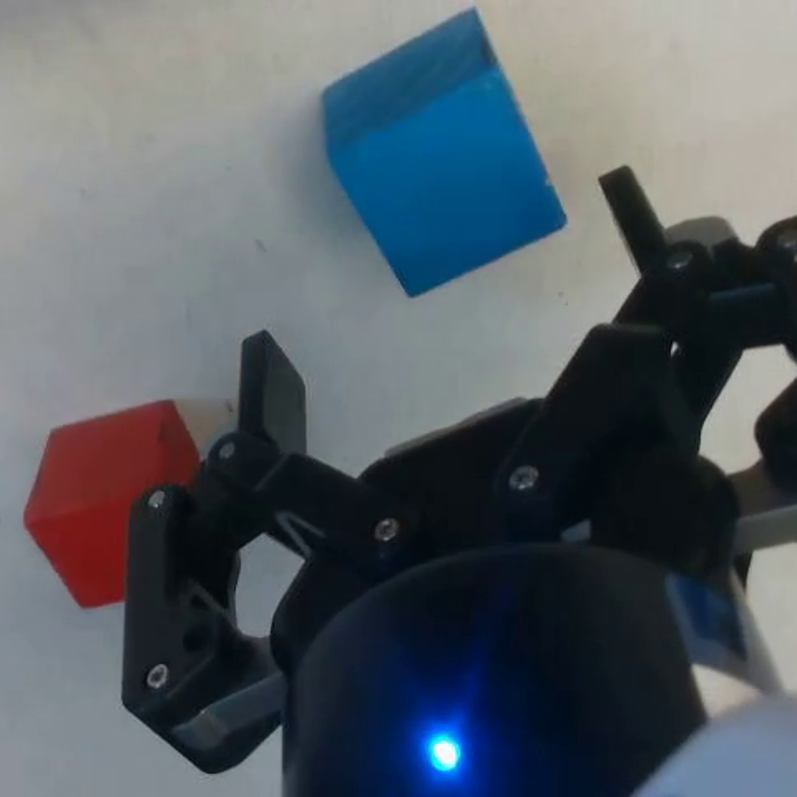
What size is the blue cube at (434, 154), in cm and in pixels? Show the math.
Physical size ≈ 6.7 cm
Edge pixels: (387, 53), (484, 262)
Size in pixels = sqrt((484 - 387)^2 + (262 - 53)^2) = 230 px
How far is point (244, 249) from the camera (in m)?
0.33
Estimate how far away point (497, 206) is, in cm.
26.2
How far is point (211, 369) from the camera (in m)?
0.36
